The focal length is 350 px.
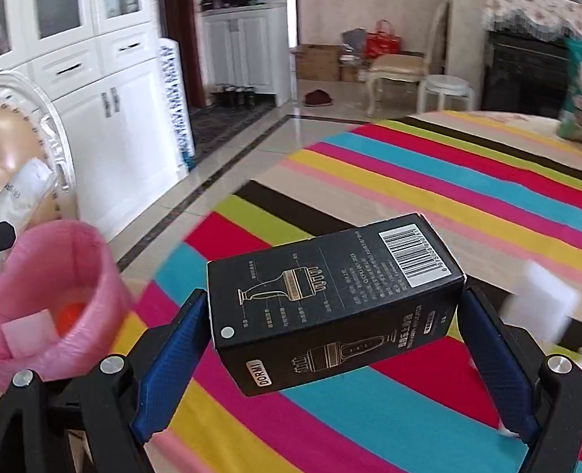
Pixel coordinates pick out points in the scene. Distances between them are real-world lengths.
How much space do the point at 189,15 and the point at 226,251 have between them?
3242 millimetres

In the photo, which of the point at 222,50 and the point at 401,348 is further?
the point at 222,50

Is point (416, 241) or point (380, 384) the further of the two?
point (380, 384)

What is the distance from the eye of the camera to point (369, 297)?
0.320 ft

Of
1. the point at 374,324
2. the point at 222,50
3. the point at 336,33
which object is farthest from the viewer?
the point at 336,33

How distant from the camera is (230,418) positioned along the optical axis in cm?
25.5

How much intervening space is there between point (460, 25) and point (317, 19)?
2.21 m

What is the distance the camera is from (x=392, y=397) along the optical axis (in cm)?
25.6

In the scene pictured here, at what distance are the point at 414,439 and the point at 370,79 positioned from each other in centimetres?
285.4

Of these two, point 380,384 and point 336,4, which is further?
point 336,4

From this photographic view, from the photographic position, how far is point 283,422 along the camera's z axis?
0.25m

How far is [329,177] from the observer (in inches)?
21.07

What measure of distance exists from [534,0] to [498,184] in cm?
206.9

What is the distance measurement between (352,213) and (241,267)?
14.26 inches

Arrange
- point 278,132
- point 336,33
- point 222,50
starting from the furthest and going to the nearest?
point 336,33 → point 222,50 → point 278,132

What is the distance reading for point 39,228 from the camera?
414 millimetres

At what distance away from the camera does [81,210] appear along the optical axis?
150.6 cm

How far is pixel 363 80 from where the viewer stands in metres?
3.62

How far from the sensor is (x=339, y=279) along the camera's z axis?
0.340 feet

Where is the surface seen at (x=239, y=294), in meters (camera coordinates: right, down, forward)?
(-0.016, 0.018, 0.104)

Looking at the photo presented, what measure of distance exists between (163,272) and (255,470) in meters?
0.25

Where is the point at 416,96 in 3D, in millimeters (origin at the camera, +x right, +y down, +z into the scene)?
(1176, -1327, 2981)

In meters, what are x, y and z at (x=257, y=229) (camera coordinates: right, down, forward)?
(-0.043, -0.009, 0.449)
